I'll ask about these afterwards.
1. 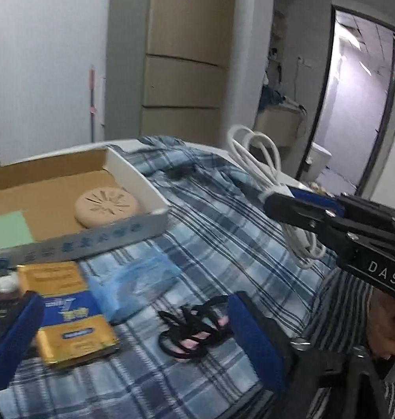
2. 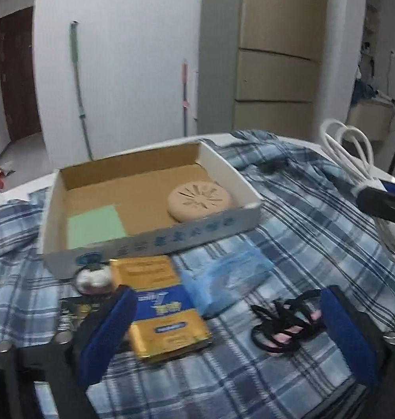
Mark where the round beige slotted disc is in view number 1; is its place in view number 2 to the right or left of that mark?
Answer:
right
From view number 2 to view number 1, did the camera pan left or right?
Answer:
right
